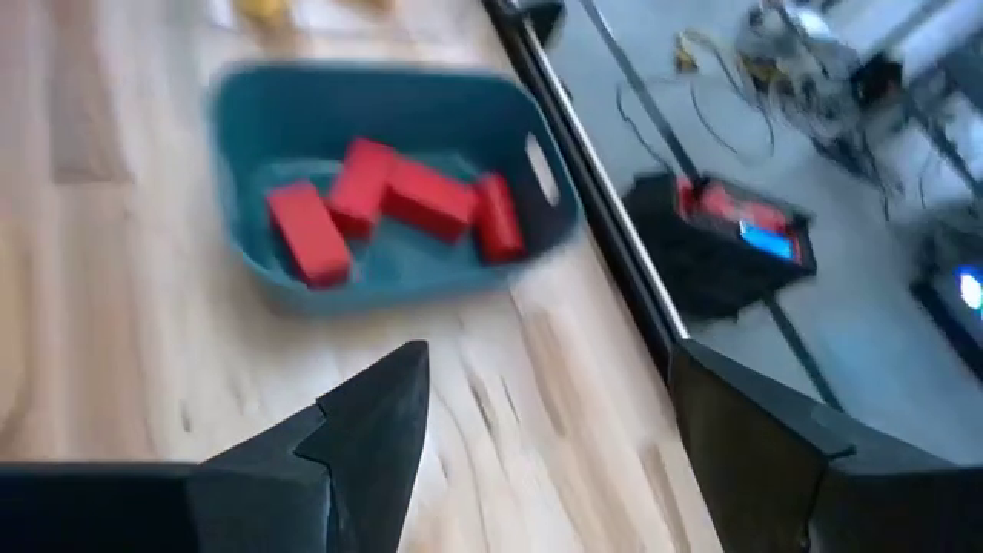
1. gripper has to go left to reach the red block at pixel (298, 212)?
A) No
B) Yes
B
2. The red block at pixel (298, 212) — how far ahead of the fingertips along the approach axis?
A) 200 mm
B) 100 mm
A
